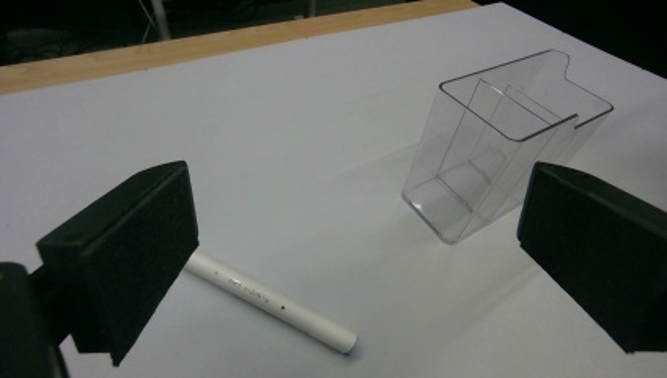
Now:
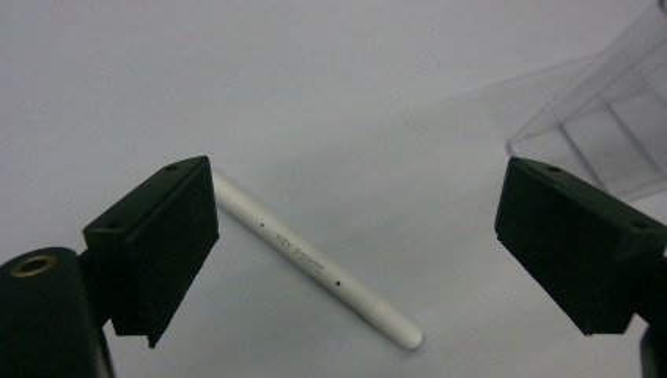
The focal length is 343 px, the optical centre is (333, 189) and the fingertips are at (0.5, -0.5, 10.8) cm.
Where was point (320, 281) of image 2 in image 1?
[267, 310]
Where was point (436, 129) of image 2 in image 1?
[347, 190]
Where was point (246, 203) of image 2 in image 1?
[202, 260]
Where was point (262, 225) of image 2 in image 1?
[216, 273]
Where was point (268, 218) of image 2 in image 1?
[221, 268]
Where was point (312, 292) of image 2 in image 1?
[263, 322]
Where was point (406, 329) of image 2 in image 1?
[342, 335]
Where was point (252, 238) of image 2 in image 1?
[209, 288]
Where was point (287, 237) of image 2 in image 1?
[237, 280]
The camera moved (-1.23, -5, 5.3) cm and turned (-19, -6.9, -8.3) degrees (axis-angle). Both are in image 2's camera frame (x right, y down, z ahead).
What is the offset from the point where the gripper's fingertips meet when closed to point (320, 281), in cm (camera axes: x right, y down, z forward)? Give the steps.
Match in image 1: (267, 310)
Lens distortion: small
With the camera's turn undone = (267, 310) rotated by (19, 6.9, 8.3) degrees = (304, 184)
Parallax in y = 184 - 281 = -97 px
Pixels from centre = 184 - 189 = -5 px
Depth = (focal length * move down - pixels from centre * move ahead) / parallax = (343 * (-5) - (-5) * 5.3) / (-97) = (-1715 - (-26.5)) / (-97) = -1688.5 / (-97) = 17.4 cm
Right of the camera = (x - centre x) * depth / focal length = (320 - 333) * 17.4 / 343 = -0.7 cm
Down from the camera = (y - centre y) * depth / focal length = (281 - 189) * 17.4 / 343 = 4.7 cm
From the fingertips = (right, down, depth) - fingertips = (-0.7, 4.7, 17.4) - (0.5, -0.5, 10.8) = (-1.2, 5.2, 6.6) cm
Between the fingers? no
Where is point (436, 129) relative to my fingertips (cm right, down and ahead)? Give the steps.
Match in image 1: (347, 190)
Lens distortion: small
With the camera's turn undone = (347, 190) rotated by (19, 6.9, 8.3) degrees = (399, 77)
Parallax in y = 77 - 129 = -52 px
Pixels from centre = 77 - 189 = -112 px
Depth = (focal length * move down - pixels from centre * move ahead) / parallax = (343 * (-5) - (-112) * 5.3) / (-52) = (-1715 - (-593.6)) / (-52) = -1121.4 / (-52) = 21.6 cm
Right of the camera = (x - centre x) * depth / focal length = (436 - 333) * 21.6 / 343 = 6.5 cm
Down from the camera = (y - centre y) * depth / focal length = (129 - 189) * 21.6 / 343 = -3.8 cm
From the fingertips = (right, down, depth) - fingertips = (6.5, -3.8, 21.6) - (0.5, -0.5, 10.8) = (6.0, -3.3, 10.8) cm
Between the fingers? no
